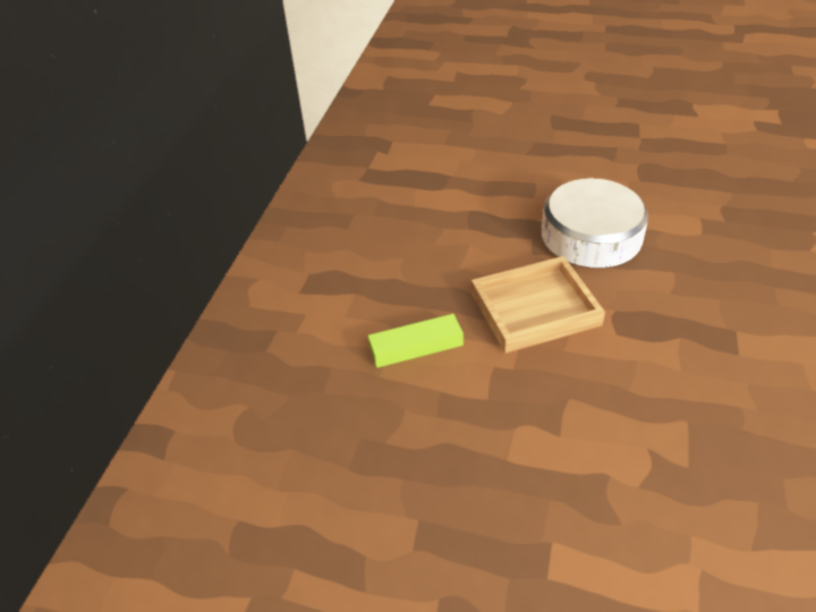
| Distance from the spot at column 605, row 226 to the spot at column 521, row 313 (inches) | 4 |
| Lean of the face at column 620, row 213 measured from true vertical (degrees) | 90 |
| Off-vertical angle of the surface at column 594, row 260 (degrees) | 0 |
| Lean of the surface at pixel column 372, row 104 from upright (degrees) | 90 |
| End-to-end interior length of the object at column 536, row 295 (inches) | 3 |
